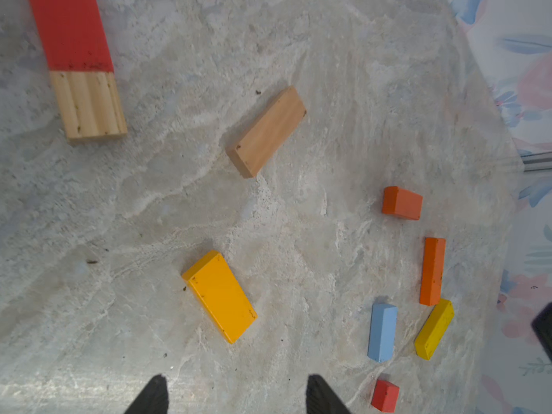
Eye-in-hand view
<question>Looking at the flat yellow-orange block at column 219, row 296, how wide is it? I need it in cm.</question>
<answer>About 2.8 centimetres.</answer>
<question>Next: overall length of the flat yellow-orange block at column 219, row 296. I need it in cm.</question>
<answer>Around 6.2 centimetres long.</answer>
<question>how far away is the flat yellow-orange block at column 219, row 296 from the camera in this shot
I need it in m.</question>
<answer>I'd say 0.181 metres.</answer>
